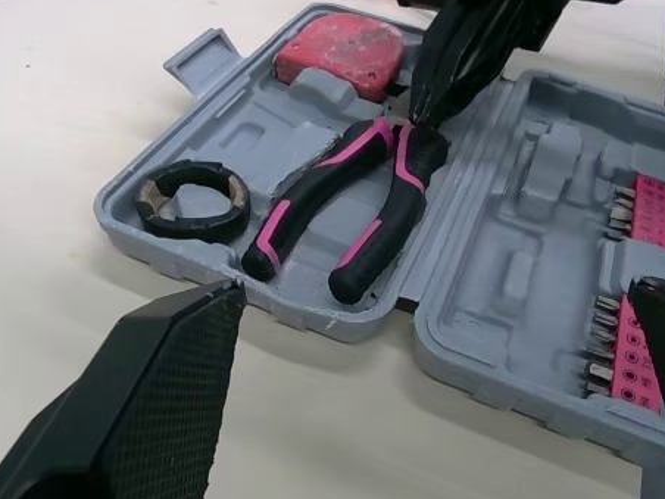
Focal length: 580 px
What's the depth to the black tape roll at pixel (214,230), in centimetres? 22.2
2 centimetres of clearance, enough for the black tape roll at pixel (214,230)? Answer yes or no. No.
